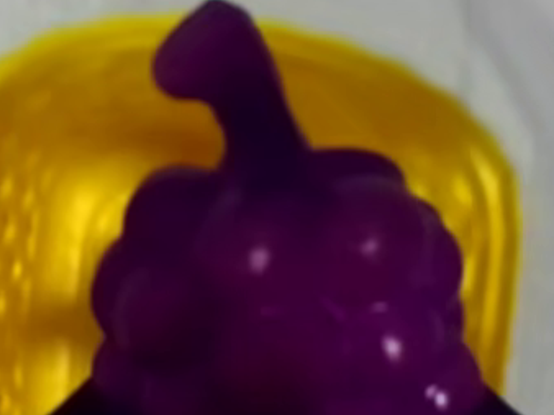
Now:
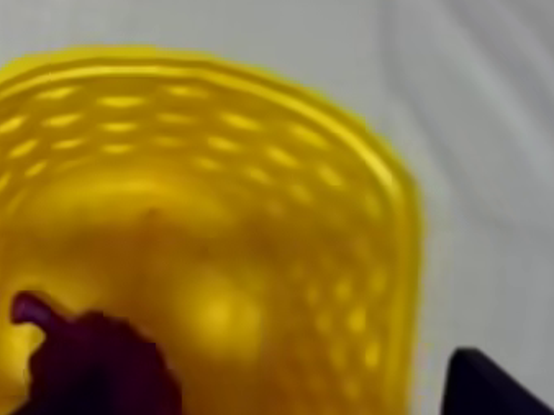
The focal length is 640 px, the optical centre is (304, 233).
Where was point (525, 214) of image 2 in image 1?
out of view
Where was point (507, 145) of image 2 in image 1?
out of view
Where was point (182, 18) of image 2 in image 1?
out of view
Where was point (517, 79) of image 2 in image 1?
out of view
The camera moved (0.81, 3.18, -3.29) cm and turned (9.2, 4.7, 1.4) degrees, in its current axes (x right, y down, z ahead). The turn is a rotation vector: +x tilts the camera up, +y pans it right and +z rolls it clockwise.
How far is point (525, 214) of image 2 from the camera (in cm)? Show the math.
Match in image 1: out of view, so can't triangulate
Estimated depth: about 38.5 cm
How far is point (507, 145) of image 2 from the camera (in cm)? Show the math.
Match in image 1: out of view, so can't triangulate
Estimated depth: about 39.1 cm
